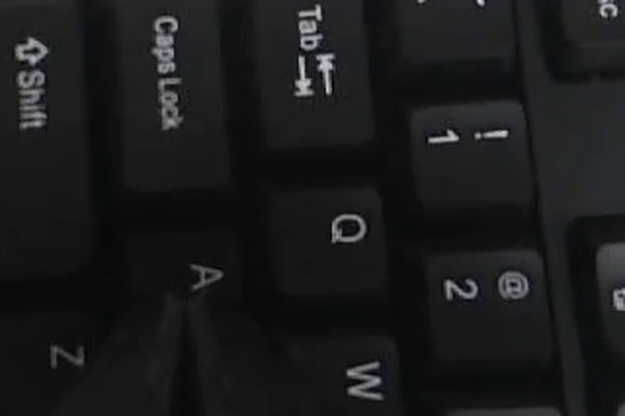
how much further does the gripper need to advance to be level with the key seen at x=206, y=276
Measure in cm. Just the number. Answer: 1.2
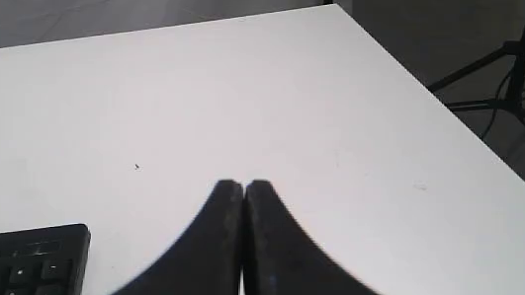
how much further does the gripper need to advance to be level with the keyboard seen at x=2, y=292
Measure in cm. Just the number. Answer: 14.4
